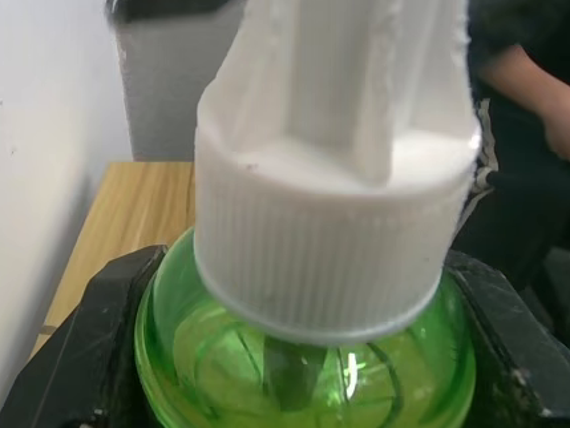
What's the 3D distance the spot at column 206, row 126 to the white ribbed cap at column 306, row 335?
0.025 meters
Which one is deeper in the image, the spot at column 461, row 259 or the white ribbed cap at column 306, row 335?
The spot at column 461, row 259
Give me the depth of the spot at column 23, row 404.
0.056 meters
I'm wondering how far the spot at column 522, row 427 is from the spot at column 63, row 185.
0.526 meters
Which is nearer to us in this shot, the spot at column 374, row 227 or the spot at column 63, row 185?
The spot at column 374, row 227
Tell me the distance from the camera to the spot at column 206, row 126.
0.056 meters
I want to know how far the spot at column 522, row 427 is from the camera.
0.061 meters
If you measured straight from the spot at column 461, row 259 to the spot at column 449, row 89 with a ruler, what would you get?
0.033 meters
